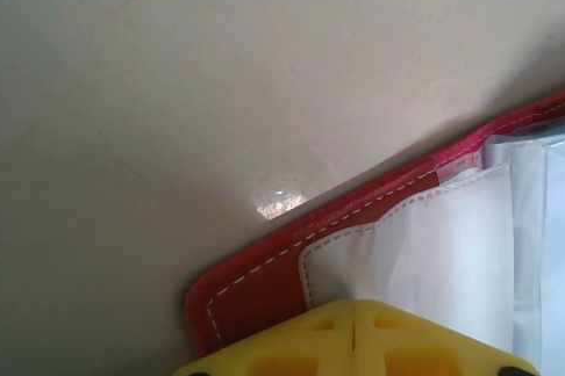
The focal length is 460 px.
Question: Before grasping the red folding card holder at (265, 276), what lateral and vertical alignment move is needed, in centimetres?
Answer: 1.5 centimetres left, 2.0 centimetres up

